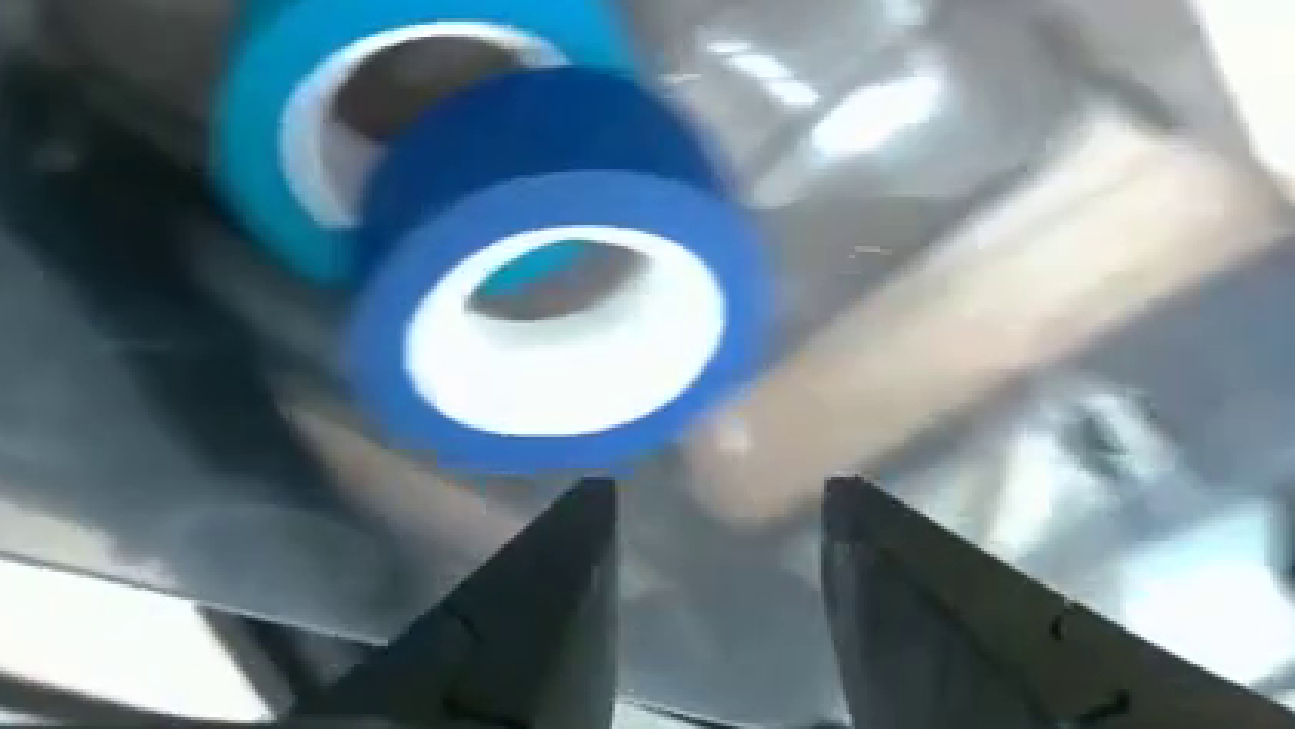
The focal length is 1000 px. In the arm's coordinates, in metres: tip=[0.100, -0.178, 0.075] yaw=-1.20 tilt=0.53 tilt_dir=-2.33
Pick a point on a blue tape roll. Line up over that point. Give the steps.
Blue tape roll: at (555, 158)
Spot straight below the gripper: (568, 63)
Gap right in the image ≈ -0.011 m
Gap up in the image ≈ 0.019 m (measured in the arm's xy plane; from this camera angle, the point appears below the landing spot)
Image right, in the arm's axes = (cos(yaw), sin(yaw)) = (cos(-1.20), sin(-1.20)) = (0.362, -0.932)
Image up, in the arm's axes = (-sin(yaw), cos(yaw)) = (0.932, 0.362)
Move = gap right × image right + gap up × image up = -0.011 × (0.362, -0.932) + 0.019 × (0.932, 0.362) = (0.014, 0.017) m
Goal = tip + move = (0.100, -0.178) + (0.014, 0.017) = (0.114, -0.161) m
Distance to move = √(0.014² + 0.017²) = 0.022 m
Lined up before the move (within 0.02 m)? 0.022 ≥ 0.02, so no
